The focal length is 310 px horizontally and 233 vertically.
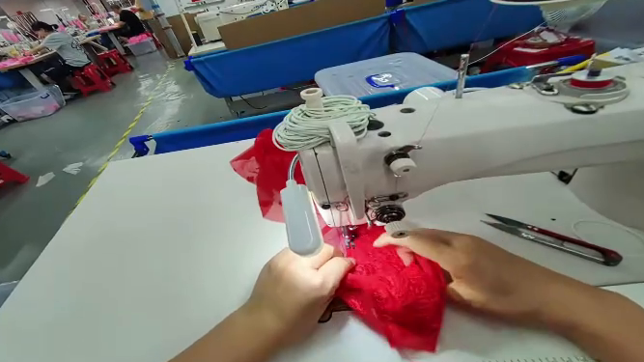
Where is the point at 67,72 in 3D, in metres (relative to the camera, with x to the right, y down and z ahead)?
(-4.078, -2.293, 3.943)

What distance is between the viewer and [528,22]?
2.576 meters

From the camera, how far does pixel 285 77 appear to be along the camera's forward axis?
5.544 feet

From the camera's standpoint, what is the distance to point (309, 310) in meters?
0.297

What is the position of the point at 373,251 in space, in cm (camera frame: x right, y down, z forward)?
(5.3, 10.3, 39.0)

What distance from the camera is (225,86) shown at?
1.605 metres

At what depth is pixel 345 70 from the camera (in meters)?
1.251

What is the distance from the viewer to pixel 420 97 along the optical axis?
0.328 metres

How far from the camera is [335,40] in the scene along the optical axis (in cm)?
157.0

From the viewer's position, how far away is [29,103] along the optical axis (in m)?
3.646

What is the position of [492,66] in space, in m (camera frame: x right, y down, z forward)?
(1.042, -0.975, 2.071)

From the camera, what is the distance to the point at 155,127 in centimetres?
288.8

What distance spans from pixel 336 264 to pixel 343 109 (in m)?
0.198
